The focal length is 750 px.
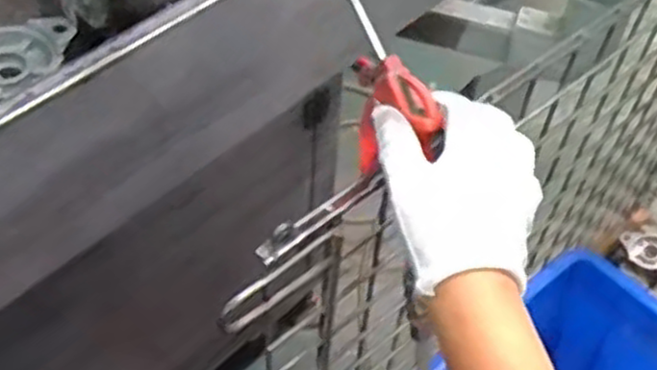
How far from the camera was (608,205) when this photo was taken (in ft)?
3.370

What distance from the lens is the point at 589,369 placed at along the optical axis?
924 millimetres

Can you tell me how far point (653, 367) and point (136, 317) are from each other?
2.046ft

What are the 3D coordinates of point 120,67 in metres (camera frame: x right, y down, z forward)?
(-0.131, -0.073, 0.488)

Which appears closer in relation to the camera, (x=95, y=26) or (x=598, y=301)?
(x=95, y=26)

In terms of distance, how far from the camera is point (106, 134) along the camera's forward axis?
1.683ft

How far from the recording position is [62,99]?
467 mm

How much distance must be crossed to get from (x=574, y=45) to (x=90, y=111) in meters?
0.348

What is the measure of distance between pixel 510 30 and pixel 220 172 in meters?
0.375

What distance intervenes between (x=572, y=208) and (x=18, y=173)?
2.067 ft

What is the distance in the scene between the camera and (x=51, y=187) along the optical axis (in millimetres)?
499

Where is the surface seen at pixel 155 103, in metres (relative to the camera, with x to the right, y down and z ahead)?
(-0.120, -0.056, 0.536)

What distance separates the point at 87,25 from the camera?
513 millimetres

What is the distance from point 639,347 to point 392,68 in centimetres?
60.3

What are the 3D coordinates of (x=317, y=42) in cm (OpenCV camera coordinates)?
(-0.8, -11.9, 64.3)

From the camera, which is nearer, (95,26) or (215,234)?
(95,26)

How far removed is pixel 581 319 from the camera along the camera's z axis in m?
0.895

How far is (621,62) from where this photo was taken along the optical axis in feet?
2.223

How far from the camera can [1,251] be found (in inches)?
19.31

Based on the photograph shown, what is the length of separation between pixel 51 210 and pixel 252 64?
0.628 feet
